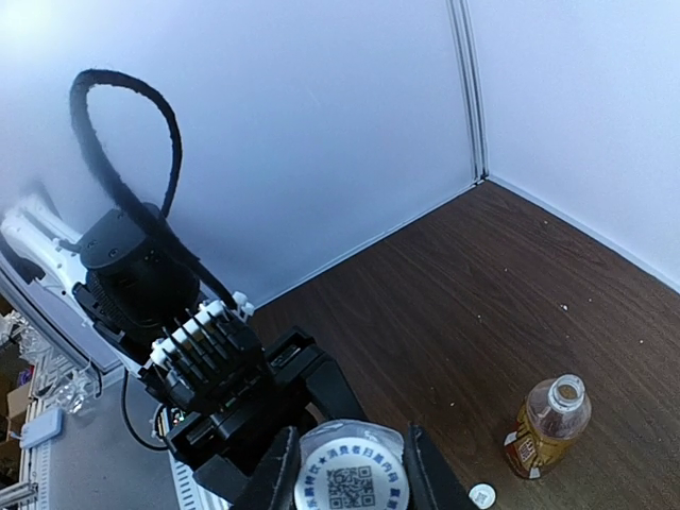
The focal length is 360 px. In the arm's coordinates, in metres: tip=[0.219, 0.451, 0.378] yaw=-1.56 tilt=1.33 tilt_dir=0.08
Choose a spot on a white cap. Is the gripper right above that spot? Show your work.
White cap: at (351, 472)
Going straight down, the gripper lands at: (351, 446)
Offset right in the picture ≈ 0.002 m
Offset up in the picture ≈ -0.010 m
Picture right, in the arm's axes = (cos(yaw), sin(yaw)) = (cos(-1.56), sin(-1.56)) = (0.011, -1.000)
Picture up, in the arm's axes = (-sin(yaw), cos(yaw)) = (1.000, 0.011)
Move = offset right × picture right + offset up × picture up = 0.002 × (0.011, -1.000) + (-0.010) × (1.000, 0.011) = (-0.010, -0.002) m
New position = tip + move = (0.219, 0.451) + (-0.010, -0.002) = (0.209, 0.449) m
Length of the move = √((-0.010)² + (-0.002)²) = 0.010 m
Lined up (within 0.02 m)? 0.010 < 0.02, so yes
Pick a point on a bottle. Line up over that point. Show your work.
Bottle: at (554, 417)
Going straight down, the gripper lands at: (351, 446)
Offset right in the picture ≈ 0.123 m
Offset up in the picture ≈ 0.071 m
Picture right, in the arm's axes = (cos(yaw), sin(yaw)) = (cos(-1.56), sin(-1.56)) = (0.011, -1.000)
Picture up, in the arm's axes = (-sin(yaw), cos(yaw)) = (1.000, 0.011)
Move = offset right × picture right + offset up × picture up = 0.123 × (0.011, -1.000) + 0.071 × (1.000, 0.011) = (0.072, -0.122) m
New position = tip + move = (0.219, 0.451) + (0.072, -0.122) = (0.291, 0.329) m
Length of the move = √(0.072² + (-0.122)²) = 0.142 m
Lined up to begin with (within 0.02 m)? 0.142 ≥ 0.02, so no
